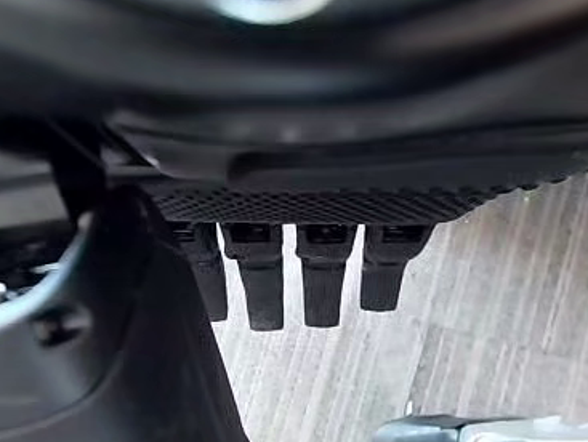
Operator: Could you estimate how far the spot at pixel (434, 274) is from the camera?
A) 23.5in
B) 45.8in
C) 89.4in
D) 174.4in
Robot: A)
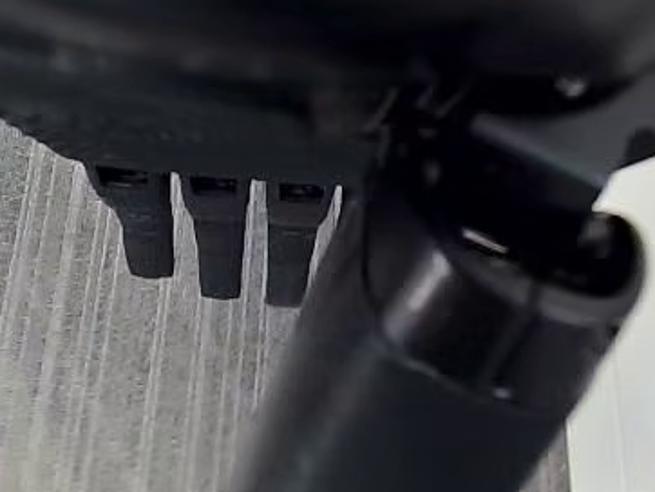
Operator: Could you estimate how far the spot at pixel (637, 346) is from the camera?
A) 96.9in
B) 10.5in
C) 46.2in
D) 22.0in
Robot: D)
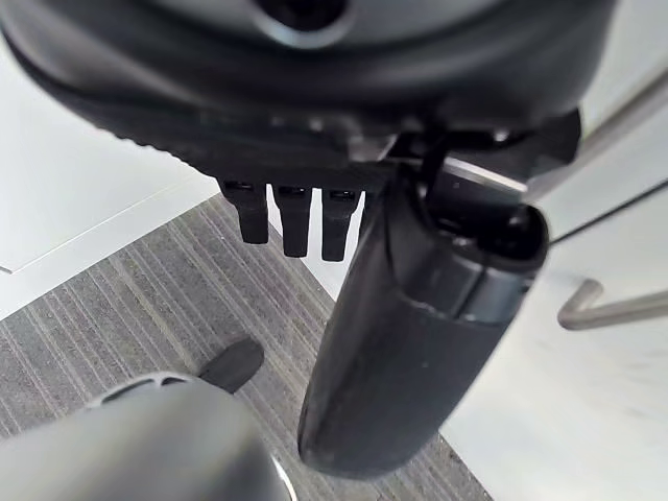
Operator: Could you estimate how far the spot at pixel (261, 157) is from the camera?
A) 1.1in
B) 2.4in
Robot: B)
